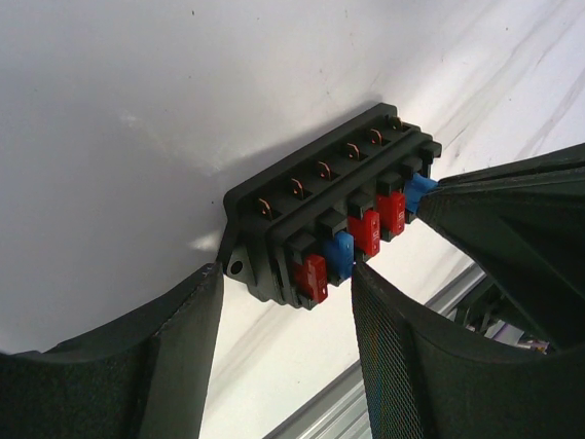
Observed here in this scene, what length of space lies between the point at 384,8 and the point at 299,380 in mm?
197

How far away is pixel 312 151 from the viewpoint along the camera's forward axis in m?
0.156

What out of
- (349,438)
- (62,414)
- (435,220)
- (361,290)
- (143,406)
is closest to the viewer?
(62,414)

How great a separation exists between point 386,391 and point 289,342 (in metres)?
0.119

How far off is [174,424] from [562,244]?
4.69 inches

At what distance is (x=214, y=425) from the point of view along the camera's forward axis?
0.190 metres

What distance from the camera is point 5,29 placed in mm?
83

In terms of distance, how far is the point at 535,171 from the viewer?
12.8cm

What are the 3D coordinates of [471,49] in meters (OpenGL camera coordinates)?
(0.101, 0.096, -0.228)

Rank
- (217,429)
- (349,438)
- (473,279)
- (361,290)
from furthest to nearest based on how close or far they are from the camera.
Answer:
(473,279)
(349,438)
(217,429)
(361,290)

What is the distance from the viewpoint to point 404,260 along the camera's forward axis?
0.901 ft

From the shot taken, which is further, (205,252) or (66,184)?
(205,252)

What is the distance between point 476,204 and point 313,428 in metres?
0.200

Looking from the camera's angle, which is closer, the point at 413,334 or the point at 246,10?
the point at 413,334

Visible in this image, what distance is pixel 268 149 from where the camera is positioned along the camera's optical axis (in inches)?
5.84

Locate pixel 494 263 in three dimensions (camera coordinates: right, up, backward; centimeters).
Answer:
(7.2, -1.6, -14.4)

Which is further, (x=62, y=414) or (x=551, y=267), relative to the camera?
(x=551, y=267)

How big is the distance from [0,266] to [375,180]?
123mm

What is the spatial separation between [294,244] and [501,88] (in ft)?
0.753

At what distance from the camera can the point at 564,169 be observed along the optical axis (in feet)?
0.396

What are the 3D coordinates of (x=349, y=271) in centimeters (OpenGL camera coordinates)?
(2.0, -1.9, -14.7)

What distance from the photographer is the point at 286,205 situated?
142 mm

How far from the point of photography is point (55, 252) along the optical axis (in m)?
0.107
